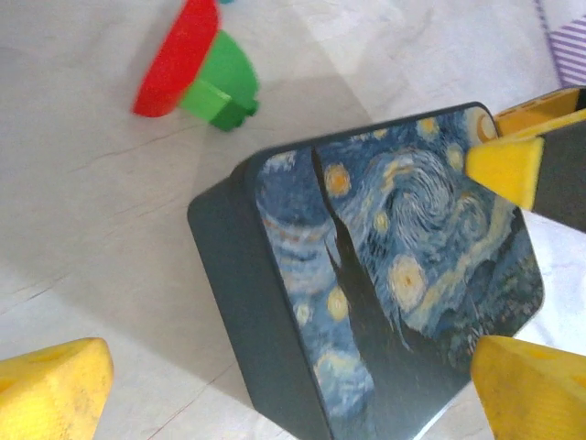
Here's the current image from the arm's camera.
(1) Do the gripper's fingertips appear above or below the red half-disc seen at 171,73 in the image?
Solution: Below
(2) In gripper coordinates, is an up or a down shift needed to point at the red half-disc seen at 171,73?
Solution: Up
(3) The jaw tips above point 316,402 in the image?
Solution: Yes
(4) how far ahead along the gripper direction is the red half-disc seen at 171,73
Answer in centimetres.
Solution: Approximately 10.2 centimetres
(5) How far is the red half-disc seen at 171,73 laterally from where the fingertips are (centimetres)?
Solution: 5.2 centimetres left
